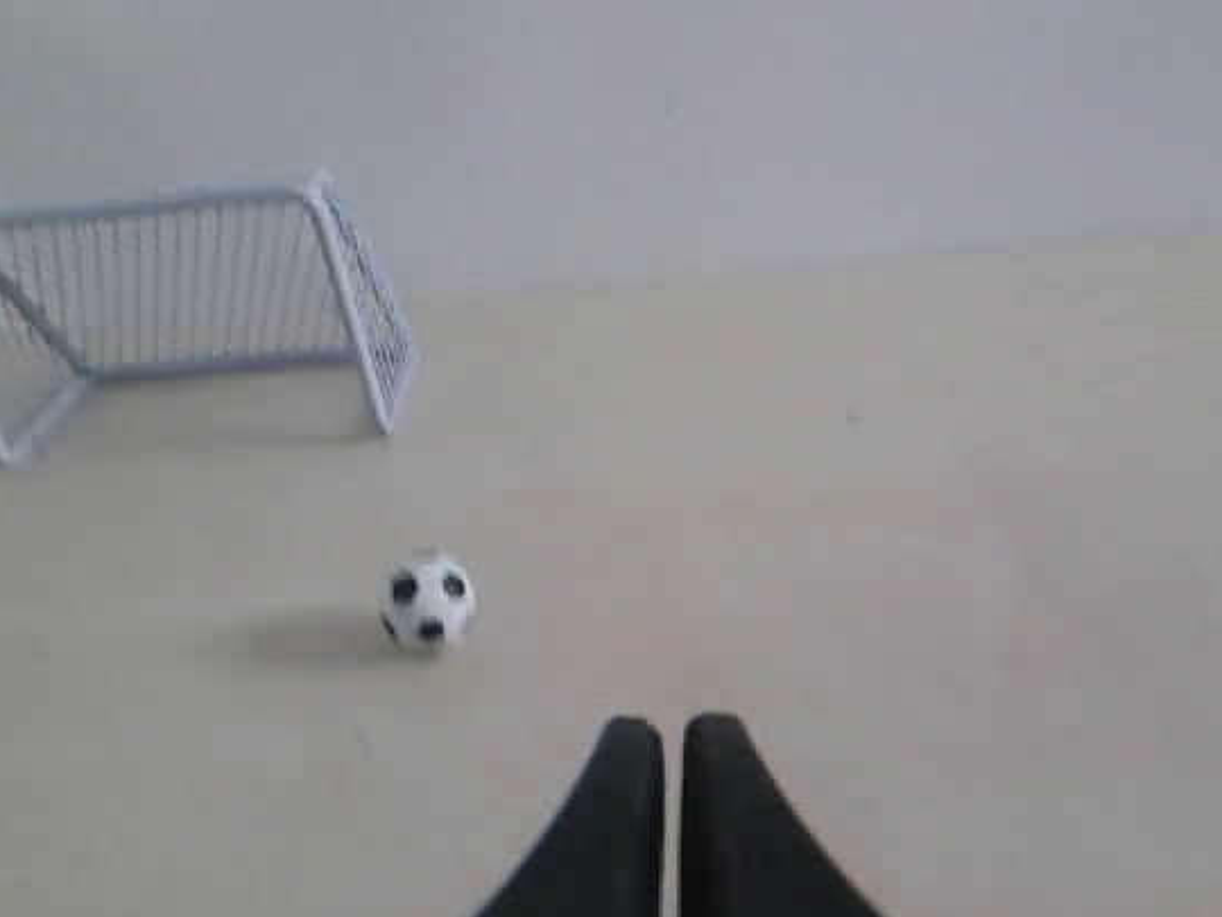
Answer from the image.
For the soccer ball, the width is 37 millimeters.
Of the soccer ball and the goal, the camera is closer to the soccer ball.
